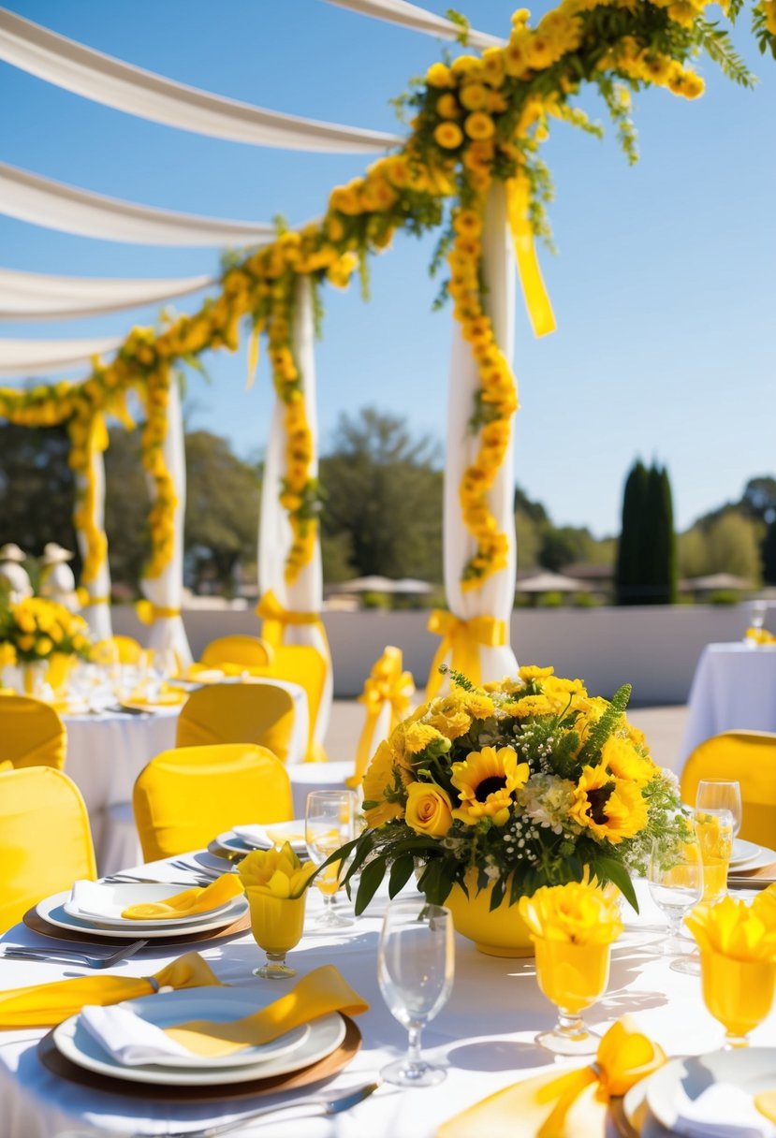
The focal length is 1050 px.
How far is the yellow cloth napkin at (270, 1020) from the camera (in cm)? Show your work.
Endpoints: (173, 1041), (350, 987)
Real span: about 22.5 cm
Apparent span = sqrt((350 - 173)^2 + (1041 - 987)^2) = 185 px
Depth = focal length * real span / apparent span = 1050 * 22.5 / 185 = 127.7 cm
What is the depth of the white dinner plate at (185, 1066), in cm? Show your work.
Endpoints: (52, 1035), (345, 1035)
Real span: about 34.5 cm
Apparent span = 345 - 52 = 293 px
Depth = focal length * real span / apparent span = 1050 * 34.5 / 293 = 123.6 cm
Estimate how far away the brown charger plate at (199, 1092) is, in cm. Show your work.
Endpoints: (44, 1068), (359, 1051)
Real span: about 35.0 cm
Apparent span = sqrt((359 - 44)^2 + (1068 - 1051)^2) = 315 px
Depth = focal length * real span / apparent span = 1050 * 35.0 / 315 = 116.7 cm
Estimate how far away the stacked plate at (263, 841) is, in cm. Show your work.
Endpoints: (207, 846), (306, 843)
Real span: about 20.9 cm
Apparent span = sqrt((306 - 207)^2 + (846 - 843)^2) = 99 px
Depth = focal length * real span / apparent span = 1050 * 20.9 / 99 = 221.7 cm
